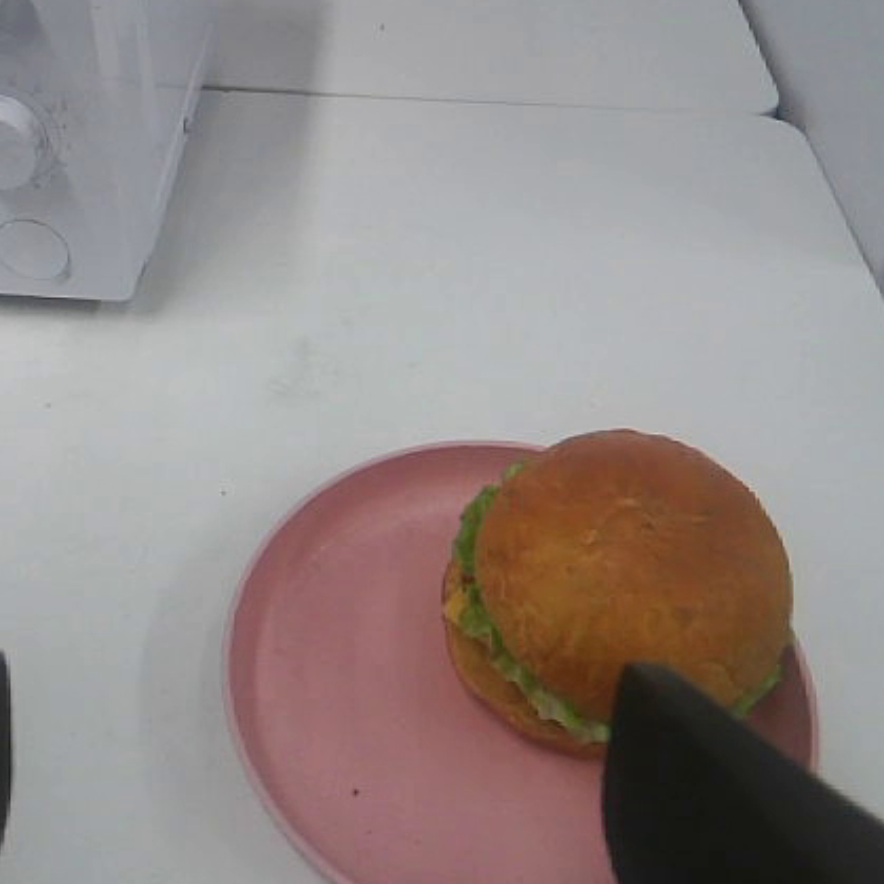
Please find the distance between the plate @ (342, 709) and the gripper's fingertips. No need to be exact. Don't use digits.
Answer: twenty-seven centimetres
